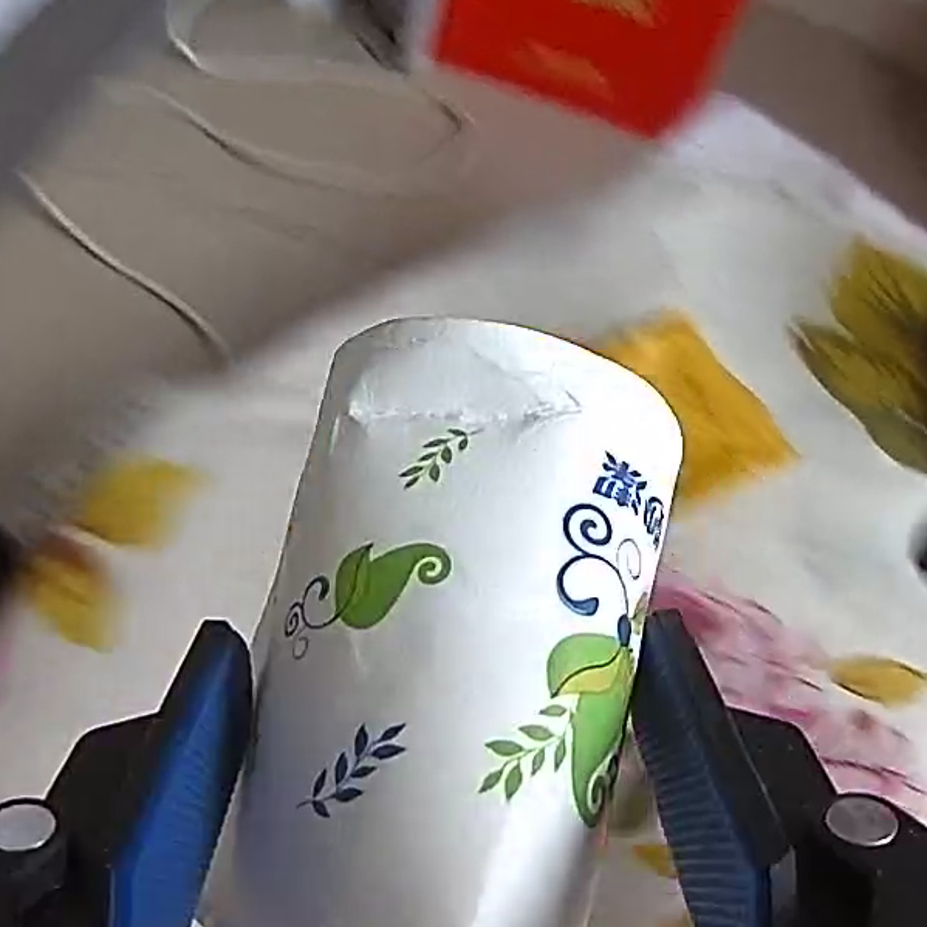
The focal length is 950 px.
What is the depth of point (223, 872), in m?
0.095
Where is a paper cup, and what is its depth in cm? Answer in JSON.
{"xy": [446, 644], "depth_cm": 9.7}
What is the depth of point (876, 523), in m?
0.357
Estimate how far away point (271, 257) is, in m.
0.714
